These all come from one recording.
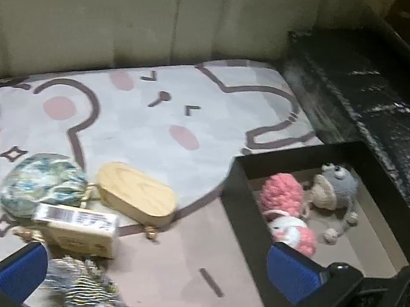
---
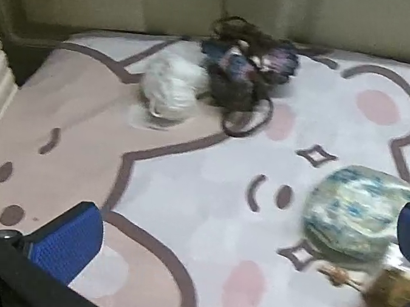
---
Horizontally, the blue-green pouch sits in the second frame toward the right.
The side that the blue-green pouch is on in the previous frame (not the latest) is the left.
